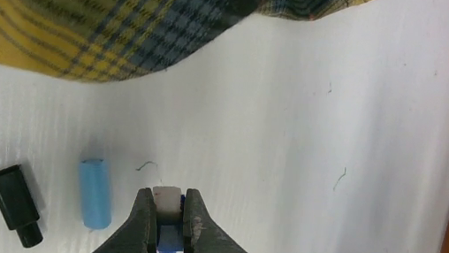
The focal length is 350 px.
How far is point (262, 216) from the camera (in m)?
0.202
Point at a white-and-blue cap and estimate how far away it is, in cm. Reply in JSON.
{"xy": [169, 202], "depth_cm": 12.4}
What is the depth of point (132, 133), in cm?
16.3
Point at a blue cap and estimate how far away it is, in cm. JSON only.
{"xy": [94, 192], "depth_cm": 15.2}
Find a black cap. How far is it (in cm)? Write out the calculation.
Location: (16, 203)
Edges: (2, 169), (32, 246)
Apparent size = √((32 - 2)² + (246 - 169)²) = 83 px
Physical size ≈ 3.5 cm
Depth = focal length × physical size / apparent size = 350 × 3.5 / 83 = 14.8 cm
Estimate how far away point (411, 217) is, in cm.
26.3
